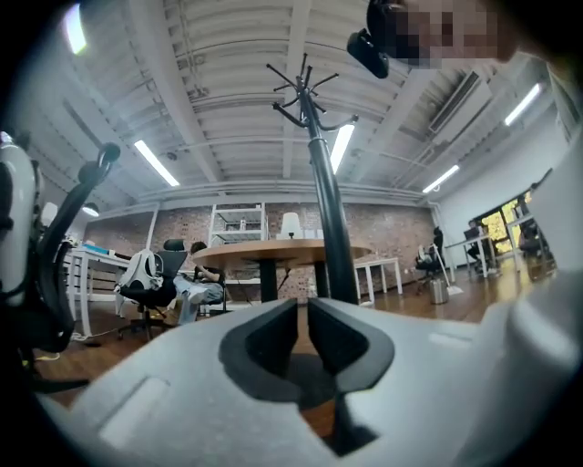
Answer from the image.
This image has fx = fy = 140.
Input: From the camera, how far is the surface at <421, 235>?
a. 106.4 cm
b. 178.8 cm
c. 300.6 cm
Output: c
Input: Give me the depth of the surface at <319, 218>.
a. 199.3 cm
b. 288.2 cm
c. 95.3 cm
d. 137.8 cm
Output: b
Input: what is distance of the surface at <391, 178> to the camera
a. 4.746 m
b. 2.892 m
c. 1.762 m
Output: b
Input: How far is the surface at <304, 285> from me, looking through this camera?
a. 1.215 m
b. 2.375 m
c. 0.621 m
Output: b
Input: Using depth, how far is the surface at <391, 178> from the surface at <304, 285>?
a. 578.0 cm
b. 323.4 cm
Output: b
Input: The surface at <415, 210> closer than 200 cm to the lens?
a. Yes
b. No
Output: b
